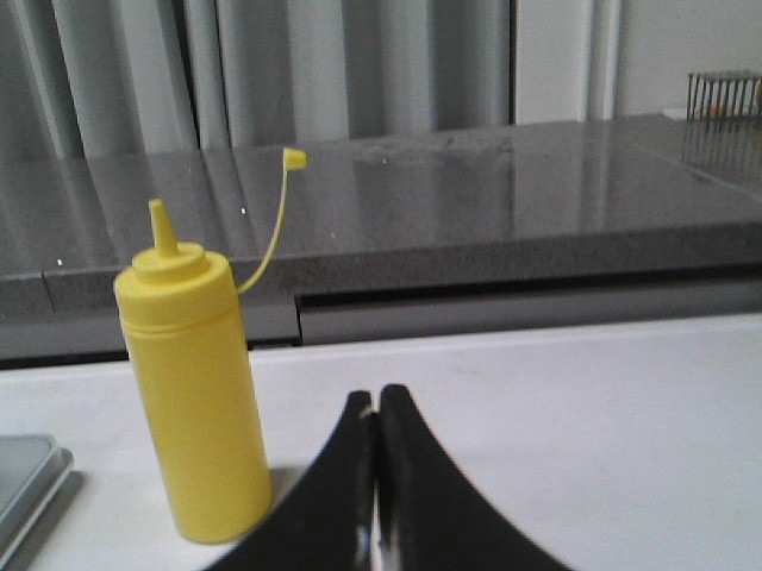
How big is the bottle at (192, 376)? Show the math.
Real span ≈ 20.0 cm
Opposite edges: (157, 200), (225, 540)
Span in pixels = √((225 - 157)² + (540 - 200)²) = 347 px
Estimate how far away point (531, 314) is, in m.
0.569
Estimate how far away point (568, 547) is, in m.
0.334
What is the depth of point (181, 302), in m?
0.287
